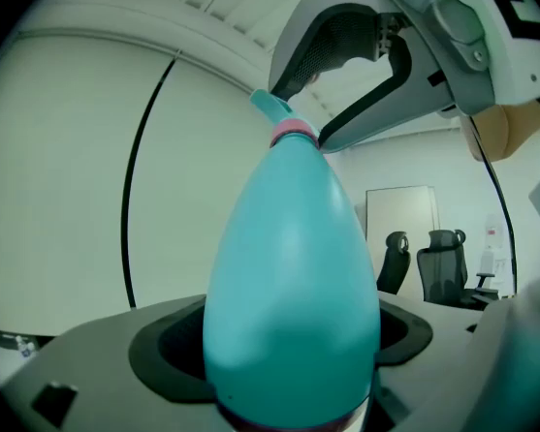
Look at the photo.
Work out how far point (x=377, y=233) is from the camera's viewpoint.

Approximately 171.0 cm.

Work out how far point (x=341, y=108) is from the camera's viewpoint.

Approximately 173.1 cm.

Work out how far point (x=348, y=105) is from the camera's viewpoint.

Approximately 163.0 cm.

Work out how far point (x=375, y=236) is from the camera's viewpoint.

Approximately 171.6 cm.

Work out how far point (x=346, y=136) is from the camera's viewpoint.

Approximately 7.8 cm.

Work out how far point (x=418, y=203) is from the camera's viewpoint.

Approximately 139.2 cm.

